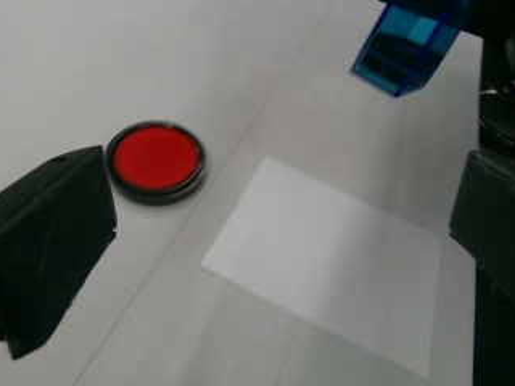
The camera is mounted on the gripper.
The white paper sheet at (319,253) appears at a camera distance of 0.237m.
